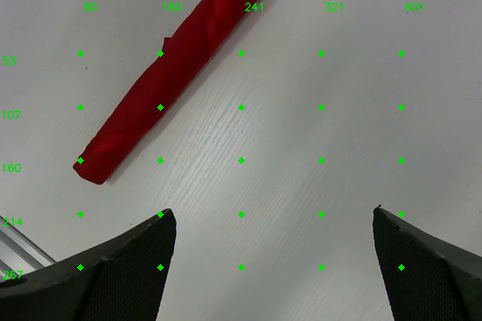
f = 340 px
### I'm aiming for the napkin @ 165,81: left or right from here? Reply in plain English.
Compared with the jaws, the napkin @ 165,81 is off to the left.

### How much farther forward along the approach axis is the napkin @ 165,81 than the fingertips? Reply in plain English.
Only counting the approach direction, the napkin @ 165,81 is forward of the fingertip plane by 19.6 cm.

